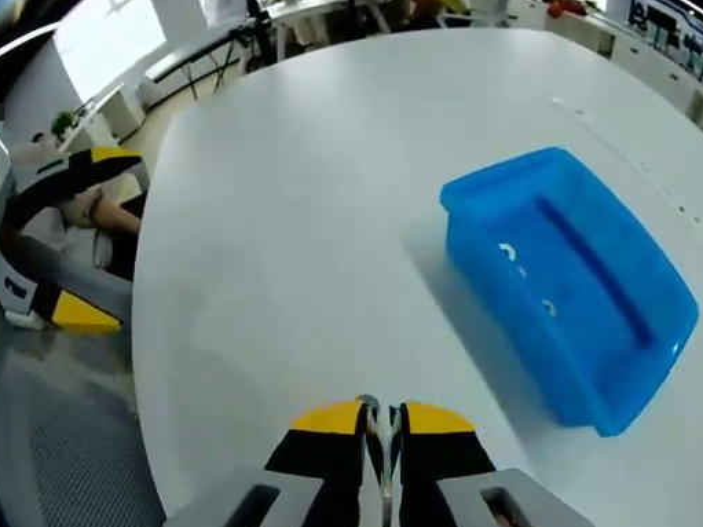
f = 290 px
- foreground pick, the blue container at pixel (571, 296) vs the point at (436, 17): the blue container at pixel (571, 296)
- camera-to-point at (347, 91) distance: 14.3 inches
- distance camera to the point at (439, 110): 11.9 inches
